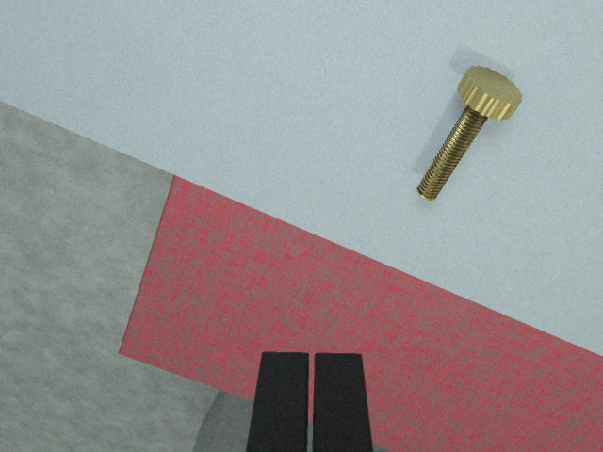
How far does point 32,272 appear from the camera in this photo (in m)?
1.856

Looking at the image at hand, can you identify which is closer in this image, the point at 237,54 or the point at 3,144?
the point at 237,54

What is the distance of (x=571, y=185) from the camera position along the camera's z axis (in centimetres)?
44.5

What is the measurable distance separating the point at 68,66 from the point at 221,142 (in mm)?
118

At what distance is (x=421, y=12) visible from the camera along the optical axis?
0.384 metres

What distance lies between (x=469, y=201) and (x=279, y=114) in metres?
0.155

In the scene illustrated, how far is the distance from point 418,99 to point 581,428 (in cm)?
40.8

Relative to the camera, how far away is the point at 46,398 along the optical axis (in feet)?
7.591

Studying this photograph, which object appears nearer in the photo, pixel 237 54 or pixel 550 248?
pixel 237 54

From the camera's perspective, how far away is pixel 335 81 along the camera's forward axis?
0.425 meters

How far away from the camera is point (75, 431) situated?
243.9 centimetres

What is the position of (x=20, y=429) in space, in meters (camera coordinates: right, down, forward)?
(-1.084, 0.787, 2.504)

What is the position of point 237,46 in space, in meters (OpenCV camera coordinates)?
(-0.042, -0.118, 0.421)

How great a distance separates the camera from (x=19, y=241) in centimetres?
177.7

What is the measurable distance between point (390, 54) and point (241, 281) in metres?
0.255

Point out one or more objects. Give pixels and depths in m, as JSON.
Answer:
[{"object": "bolt", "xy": [481, 103], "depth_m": 0.376}]

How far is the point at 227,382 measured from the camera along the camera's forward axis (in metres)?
0.680
